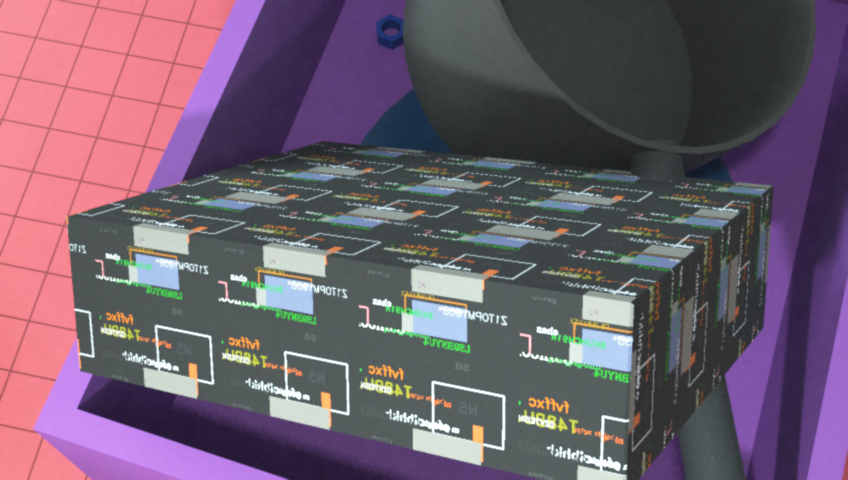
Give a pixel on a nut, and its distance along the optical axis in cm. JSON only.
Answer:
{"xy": [390, 24], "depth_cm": 66.9}

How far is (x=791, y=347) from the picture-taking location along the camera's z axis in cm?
55.4

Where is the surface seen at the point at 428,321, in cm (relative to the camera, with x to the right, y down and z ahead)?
(0.1, 2.5, 36.9)

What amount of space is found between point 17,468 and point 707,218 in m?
0.35

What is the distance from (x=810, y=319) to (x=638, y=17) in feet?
0.62

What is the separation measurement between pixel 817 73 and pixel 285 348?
39.3 cm

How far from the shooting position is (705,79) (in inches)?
24.22

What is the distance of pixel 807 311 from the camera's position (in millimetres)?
543

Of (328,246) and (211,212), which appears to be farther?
(211,212)

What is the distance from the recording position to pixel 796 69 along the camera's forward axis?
54.0 cm

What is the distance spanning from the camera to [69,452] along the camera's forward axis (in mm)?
484

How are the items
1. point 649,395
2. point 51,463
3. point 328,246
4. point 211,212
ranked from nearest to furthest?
1. point 649,395
2. point 328,246
3. point 211,212
4. point 51,463

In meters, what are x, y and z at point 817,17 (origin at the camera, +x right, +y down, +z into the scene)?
(0.224, -0.126, 0.675)

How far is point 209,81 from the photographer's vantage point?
1.713 feet

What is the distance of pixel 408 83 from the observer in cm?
65.8

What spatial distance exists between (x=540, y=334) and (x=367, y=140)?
0.940 ft

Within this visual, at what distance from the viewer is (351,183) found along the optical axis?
1.595 feet

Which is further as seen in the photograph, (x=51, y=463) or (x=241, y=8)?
(x=51, y=463)
